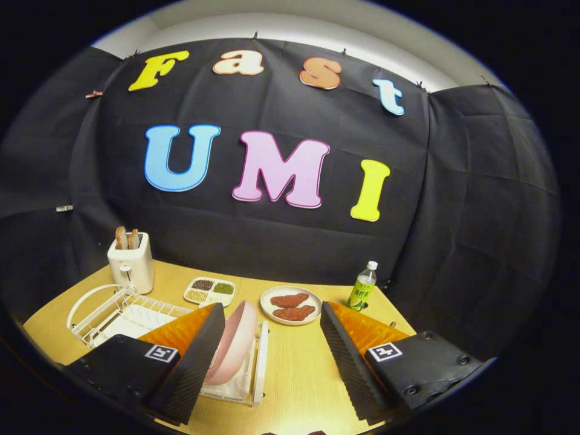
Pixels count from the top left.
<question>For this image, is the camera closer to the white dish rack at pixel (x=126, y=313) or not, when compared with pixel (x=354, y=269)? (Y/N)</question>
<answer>Y</answer>
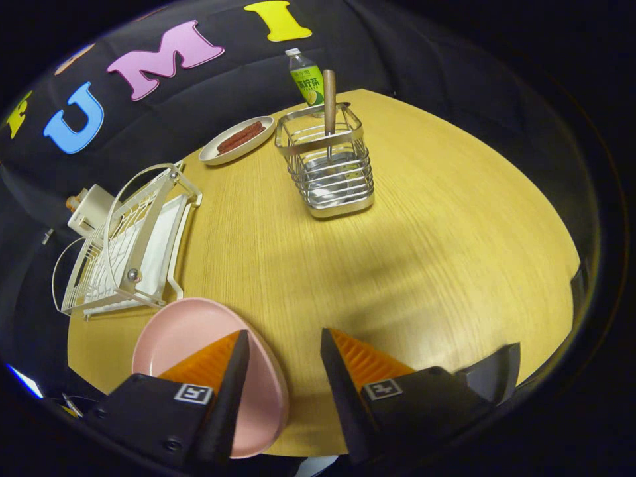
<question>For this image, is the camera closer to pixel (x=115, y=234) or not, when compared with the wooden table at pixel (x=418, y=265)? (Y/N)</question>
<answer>N</answer>
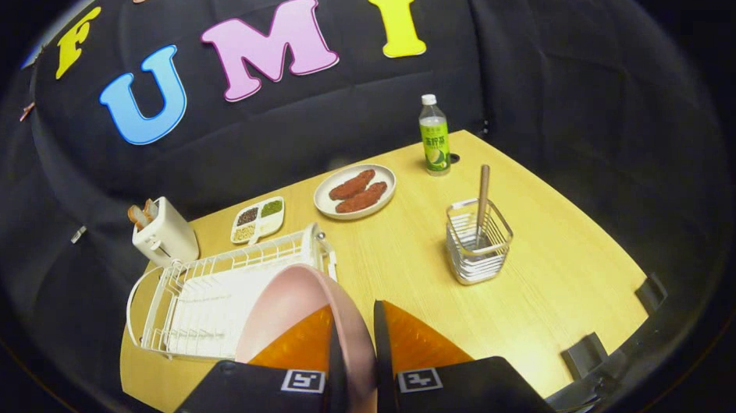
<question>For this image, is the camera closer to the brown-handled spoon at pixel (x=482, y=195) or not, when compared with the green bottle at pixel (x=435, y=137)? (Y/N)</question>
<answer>Y</answer>
